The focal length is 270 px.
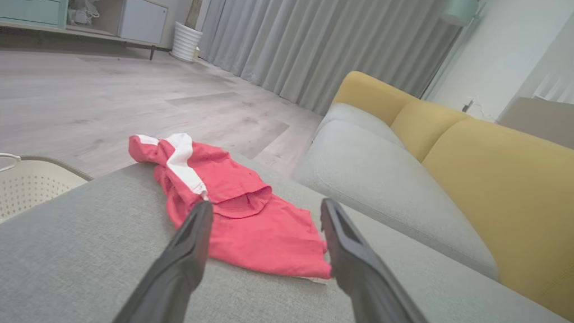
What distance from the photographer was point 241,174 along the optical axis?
0.378m

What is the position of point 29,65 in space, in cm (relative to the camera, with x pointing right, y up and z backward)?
(-140.6, 53.5, -138.9)

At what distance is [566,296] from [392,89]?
2.532 m

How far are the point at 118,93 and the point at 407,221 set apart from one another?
1643mm

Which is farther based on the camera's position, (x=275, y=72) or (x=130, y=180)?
(x=275, y=72)

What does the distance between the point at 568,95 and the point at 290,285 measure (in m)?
2.170

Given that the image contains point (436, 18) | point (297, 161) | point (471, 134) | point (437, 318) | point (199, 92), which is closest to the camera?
point (437, 318)

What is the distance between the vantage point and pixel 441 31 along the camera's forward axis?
3.459m

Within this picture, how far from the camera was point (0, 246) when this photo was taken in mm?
196

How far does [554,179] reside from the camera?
772 mm

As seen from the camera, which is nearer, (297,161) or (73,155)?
(73,155)

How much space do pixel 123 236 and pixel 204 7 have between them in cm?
400.1

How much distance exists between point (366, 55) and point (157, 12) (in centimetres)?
248.0

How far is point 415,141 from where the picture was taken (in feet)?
6.272

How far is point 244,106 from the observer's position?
253.0 cm

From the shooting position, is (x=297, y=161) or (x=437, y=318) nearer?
(x=437, y=318)

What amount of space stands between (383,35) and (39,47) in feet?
11.361

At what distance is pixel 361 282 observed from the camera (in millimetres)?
71

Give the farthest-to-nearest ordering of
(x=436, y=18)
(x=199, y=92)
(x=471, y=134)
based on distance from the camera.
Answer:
(x=436, y=18)
(x=199, y=92)
(x=471, y=134)

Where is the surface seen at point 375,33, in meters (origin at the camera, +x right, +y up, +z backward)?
(1.084, 1.569, -3.577)

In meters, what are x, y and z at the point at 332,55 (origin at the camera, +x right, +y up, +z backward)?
(0.582, 1.365, -3.714)

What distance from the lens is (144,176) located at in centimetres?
35.9

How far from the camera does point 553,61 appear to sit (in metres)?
1.643
